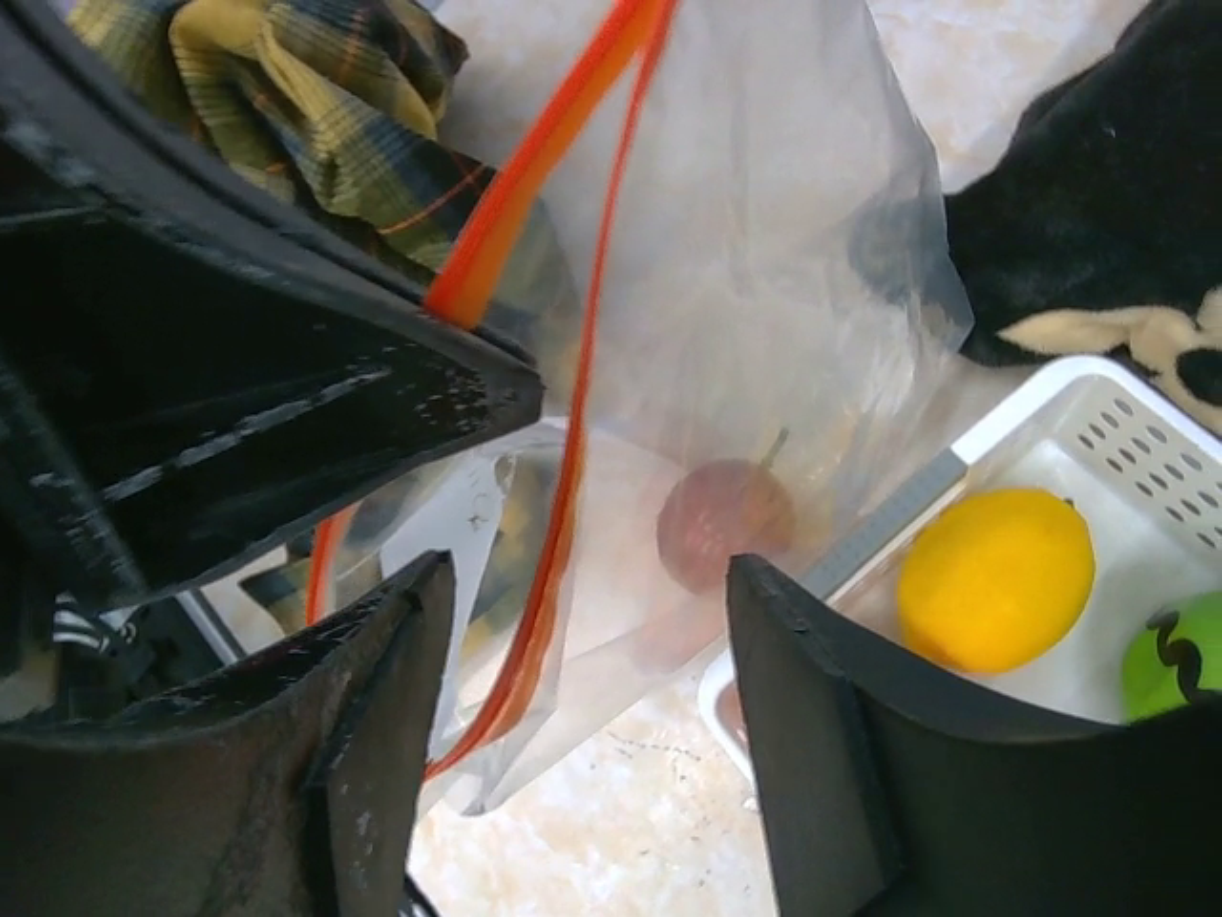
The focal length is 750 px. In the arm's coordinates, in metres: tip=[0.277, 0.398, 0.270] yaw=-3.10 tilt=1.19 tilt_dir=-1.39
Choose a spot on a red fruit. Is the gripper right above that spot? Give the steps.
Red fruit: at (745, 526)
Where the gripper would land: (755, 641)
Offset right in the picture ≈ -0.001 m
Offset up in the picture ≈ 0.056 m
Picture right, in the arm's axes = (cos(yaw), sin(yaw)) = (cos(-3.10), sin(-3.10)) = (-0.999, -0.042)
Picture up, in the arm's axes = (-sin(yaw), cos(yaw)) = (0.042, -0.999)
Move = offset right · picture right + offset up · picture up = -0.001 · (-0.999, -0.042) + 0.056 · (0.042, -0.999) = (0.003, -0.056) m
Target = tip + move = (0.277, 0.398) + (0.003, -0.056) = (0.280, 0.342) m
Length of the move = √(0.003² + (-0.056)²) = 0.056 m
Lined up (within 0.02 m)? 0.056 ≥ 0.02, so no
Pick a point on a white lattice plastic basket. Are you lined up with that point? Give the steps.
White lattice plastic basket: at (1089, 434)
Where the gripper would land: (755, 641)
Offset right in the picture ≈ 0.154 m
Offset up in the picture ≈ 0.083 m
Picture right, in the arm's axes = (cos(yaw), sin(yaw)) = (cos(-3.10), sin(-3.10)) = (-0.999, -0.042)
Picture up, in the arm's axes = (-sin(yaw), cos(yaw)) = (0.042, -0.999)
Move = offset right · picture right + offset up · picture up = 0.154 · (-0.999, -0.042) + 0.083 · (0.042, -0.999) = (-0.150, -0.089) m
Target = tip + move = (0.277, 0.398) + (-0.150, -0.089) = (0.127, 0.309) m
Length of the move = √((-0.150)² + (-0.089)²) = 0.174 m
Lined up (within 0.02 m)? 0.174 ≥ 0.02, so no
